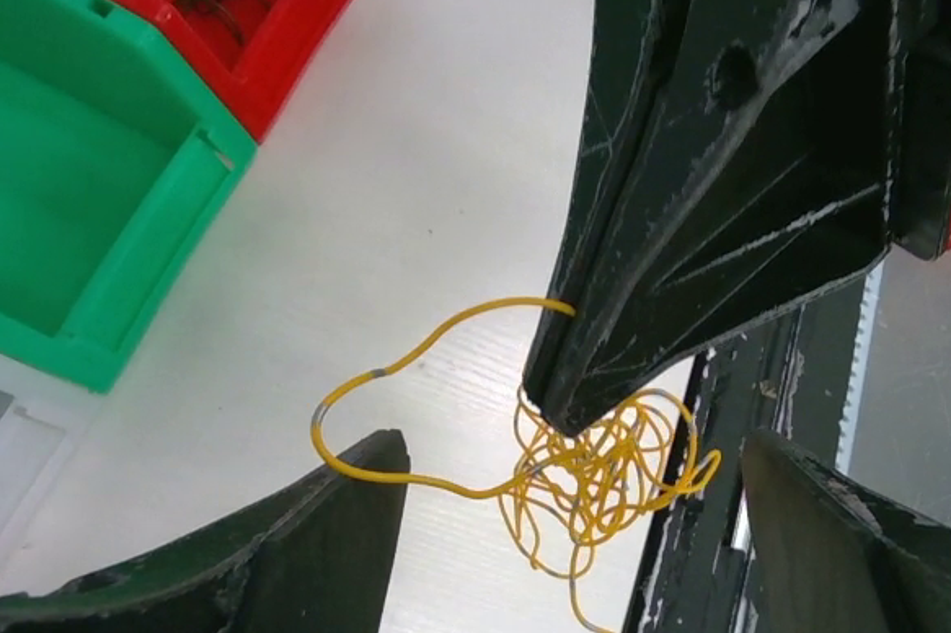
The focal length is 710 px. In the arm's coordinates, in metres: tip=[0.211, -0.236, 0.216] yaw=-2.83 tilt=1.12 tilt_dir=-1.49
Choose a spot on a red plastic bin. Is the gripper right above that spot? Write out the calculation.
Red plastic bin: pixel (252, 44)
Going straight down, the gripper lands at: (572, 441)
Gap right in the image ≈ -0.074 m
Gap up in the image ≈ 0.172 m
Image right, in the arm's axes = (cos(yaw), sin(yaw)) = (cos(-2.83), sin(-2.83)) = (-0.952, -0.307)
Image up, in the arm's axes = (-sin(yaw), cos(yaw)) = (0.307, -0.952)
Move = gap right * image right + gap up * image up = -0.074 * (-0.952, -0.307) + 0.172 * (0.307, -0.952) = (0.123, -0.141) m
Target = tip + move = (0.211, -0.236) + (0.123, -0.141) = (0.334, -0.377) m
Distance to move = sqrt(0.123^2 + (-0.141)^2) = 0.187 m
Lined up (within 0.02 m)? 0.187 >= 0.02, so no
